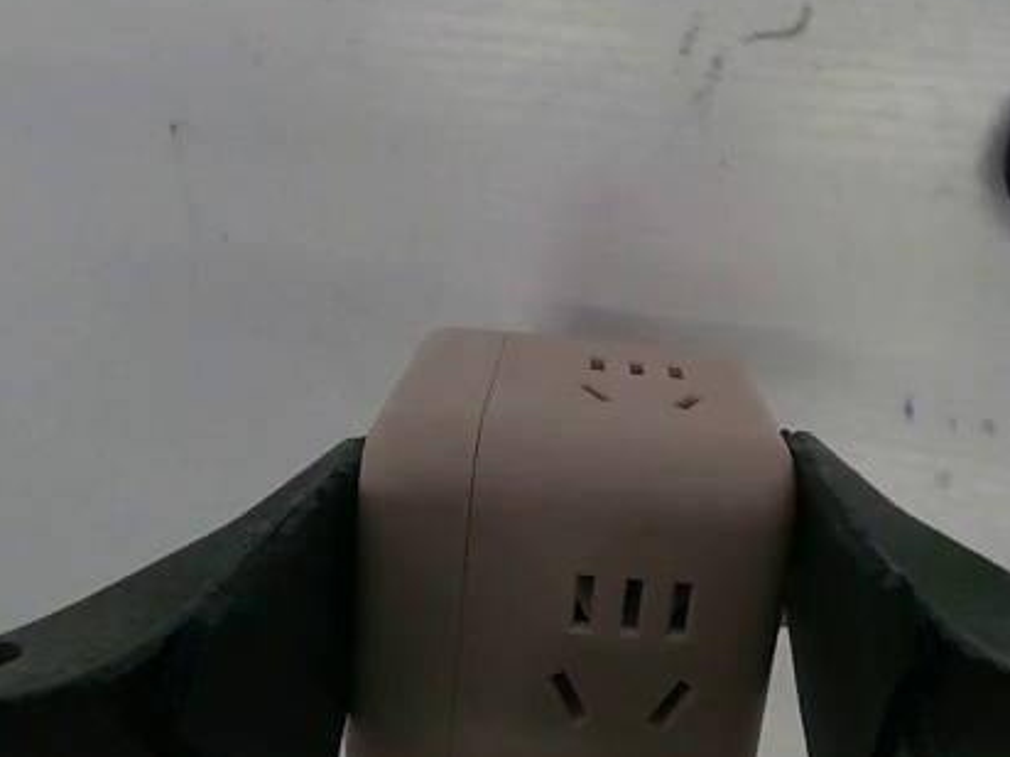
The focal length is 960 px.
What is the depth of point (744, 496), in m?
0.118
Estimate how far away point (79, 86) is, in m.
0.225
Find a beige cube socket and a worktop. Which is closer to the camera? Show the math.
Beige cube socket: pixel (572, 552), depth ~ 11.7 cm
Worktop: pixel (204, 62), depth ~ 22.1 cm
Depths: 11.7 < 22.1
Closer: beige cube socket
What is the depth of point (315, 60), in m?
0.218
